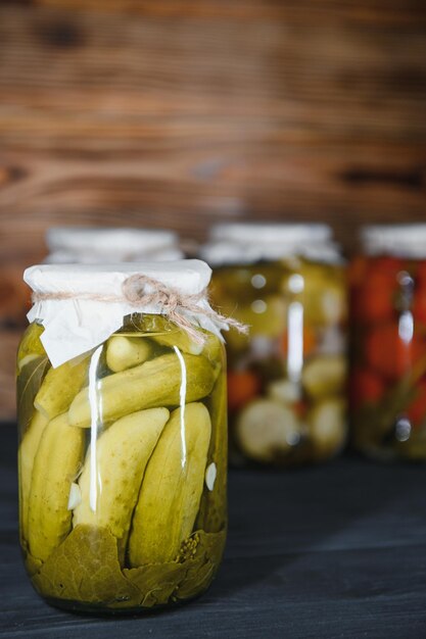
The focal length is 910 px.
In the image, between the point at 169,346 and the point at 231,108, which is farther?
the point at 231,108

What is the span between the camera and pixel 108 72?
119cm

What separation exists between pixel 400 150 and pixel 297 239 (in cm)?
33

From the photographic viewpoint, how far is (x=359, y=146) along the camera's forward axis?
1.26m

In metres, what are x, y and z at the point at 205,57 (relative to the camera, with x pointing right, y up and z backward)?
(-0.01, 0.35, -1.21)

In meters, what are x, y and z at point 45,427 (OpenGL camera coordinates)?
(-0.12, -0.08, -0.64)

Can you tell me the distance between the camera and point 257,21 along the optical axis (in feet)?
3.97

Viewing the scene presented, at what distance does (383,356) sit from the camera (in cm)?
107

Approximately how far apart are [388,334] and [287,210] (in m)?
0.27

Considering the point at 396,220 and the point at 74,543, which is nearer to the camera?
the point at 74,543

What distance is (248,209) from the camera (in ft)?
4.05

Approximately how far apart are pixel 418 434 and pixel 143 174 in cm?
49

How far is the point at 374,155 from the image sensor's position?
126cm

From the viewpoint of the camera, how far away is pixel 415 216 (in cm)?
129

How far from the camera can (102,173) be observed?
1200mm

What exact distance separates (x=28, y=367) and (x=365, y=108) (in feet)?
2.49

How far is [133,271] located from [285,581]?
0.28 meters

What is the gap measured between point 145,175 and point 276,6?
0.93 ft

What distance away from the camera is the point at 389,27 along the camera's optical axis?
1.24 m

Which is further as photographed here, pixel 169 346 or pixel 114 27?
pixel 114 27

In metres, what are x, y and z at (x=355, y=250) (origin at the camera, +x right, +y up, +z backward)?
(0.20, 0.10, -1.27)
